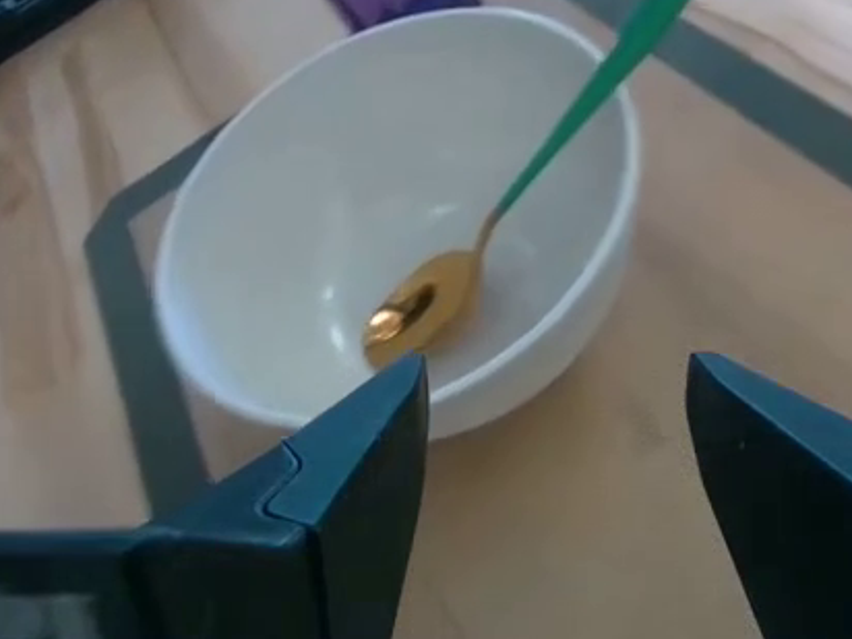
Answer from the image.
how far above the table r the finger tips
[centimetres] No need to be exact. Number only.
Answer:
11
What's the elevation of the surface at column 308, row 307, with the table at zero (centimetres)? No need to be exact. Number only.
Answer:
3
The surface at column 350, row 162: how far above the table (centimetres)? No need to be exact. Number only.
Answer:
5
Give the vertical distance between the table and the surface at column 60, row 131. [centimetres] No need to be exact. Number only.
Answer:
0
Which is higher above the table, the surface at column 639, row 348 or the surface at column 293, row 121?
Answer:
surface at column 293, row 121
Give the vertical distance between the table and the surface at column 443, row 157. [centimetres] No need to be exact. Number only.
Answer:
4
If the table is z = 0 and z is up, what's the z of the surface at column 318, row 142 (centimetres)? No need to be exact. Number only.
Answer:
6
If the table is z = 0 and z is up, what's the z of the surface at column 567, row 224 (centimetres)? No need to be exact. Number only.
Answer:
4
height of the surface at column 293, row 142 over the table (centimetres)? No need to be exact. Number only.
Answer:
6
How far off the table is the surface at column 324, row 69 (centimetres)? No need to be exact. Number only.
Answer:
7
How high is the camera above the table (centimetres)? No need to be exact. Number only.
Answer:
21
